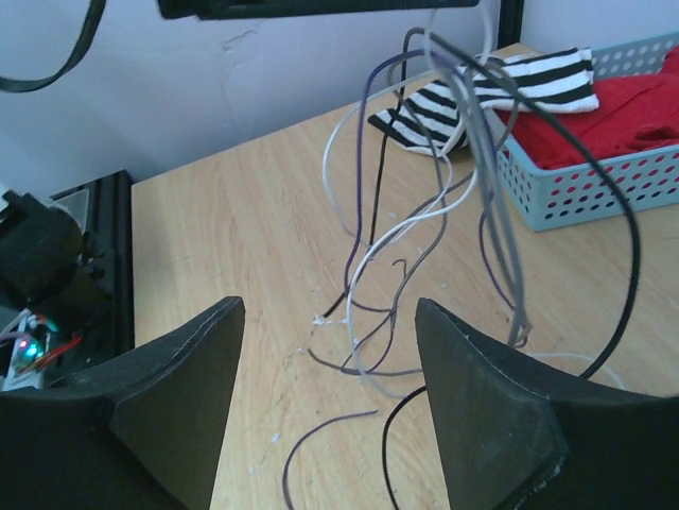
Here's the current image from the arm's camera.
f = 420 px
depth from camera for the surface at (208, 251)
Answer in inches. The camera sees the surface at (208, 251) at a depth of 19.8 inches.
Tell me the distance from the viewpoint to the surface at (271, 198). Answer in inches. The camera's distance to the surface at (271, 198) comes out to 21.8 inches.
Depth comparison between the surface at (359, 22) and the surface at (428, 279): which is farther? Between the surface at (428, 279) and the surface at (359, 22), the one that lies farther from the camera is the surface at (359, 22).
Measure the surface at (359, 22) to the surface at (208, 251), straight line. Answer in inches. The estimated distance from the surface at (208, 251) to the surface at (359, 22) is 17.9 inches.
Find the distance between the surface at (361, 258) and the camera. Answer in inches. The surface at (361, 258) has a depth from the camera of 17.7 inches.
